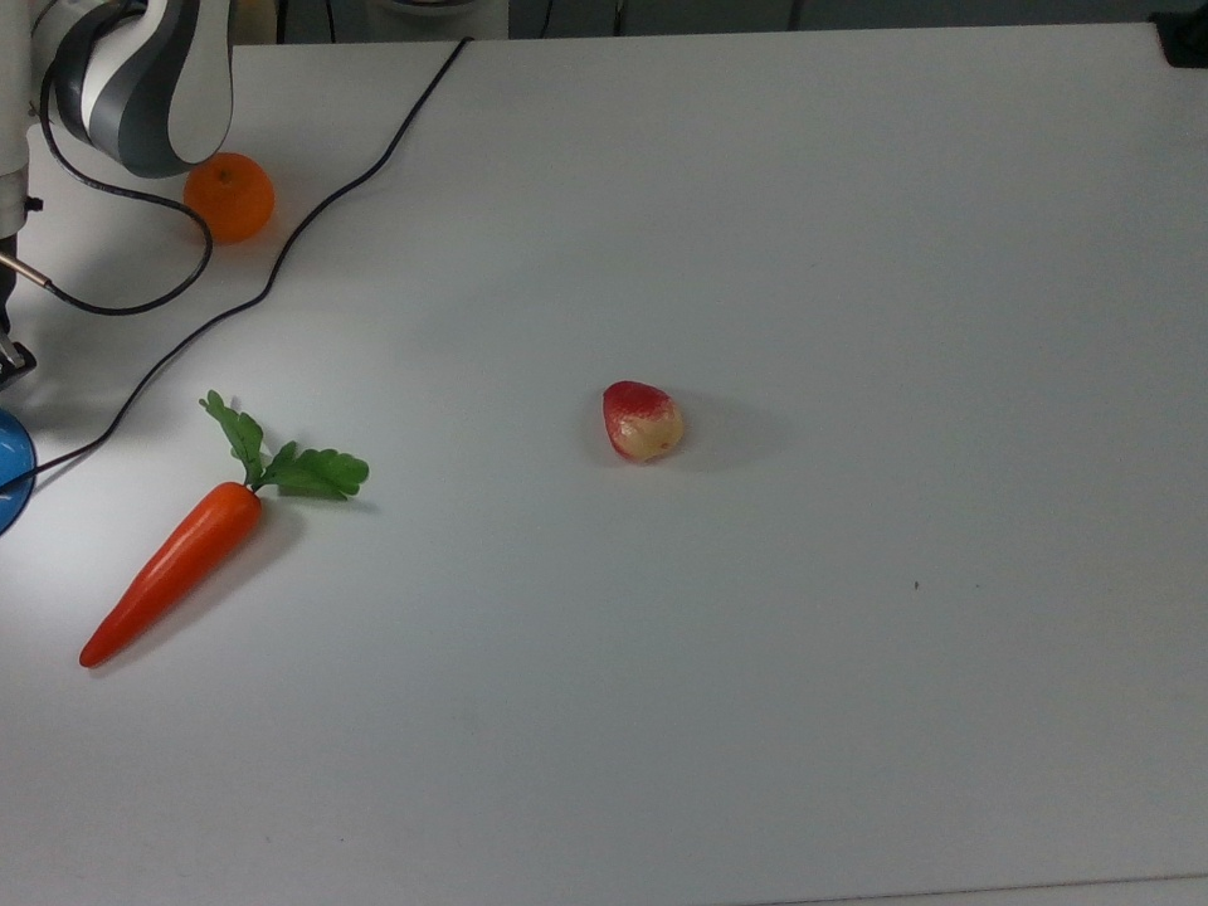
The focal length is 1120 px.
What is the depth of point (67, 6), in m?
0.728
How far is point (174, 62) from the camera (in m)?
0.712
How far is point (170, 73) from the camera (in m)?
0.714
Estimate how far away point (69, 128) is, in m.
0.755
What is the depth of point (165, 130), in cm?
72.5
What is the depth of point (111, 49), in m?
0.714
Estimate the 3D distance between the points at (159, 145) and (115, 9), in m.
0.094
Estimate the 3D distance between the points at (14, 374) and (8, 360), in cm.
1.1
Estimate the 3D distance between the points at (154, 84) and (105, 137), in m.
0.054
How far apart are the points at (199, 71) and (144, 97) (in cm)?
4.1
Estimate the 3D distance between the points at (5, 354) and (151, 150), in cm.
19.1
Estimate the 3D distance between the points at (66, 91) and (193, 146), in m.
0.085
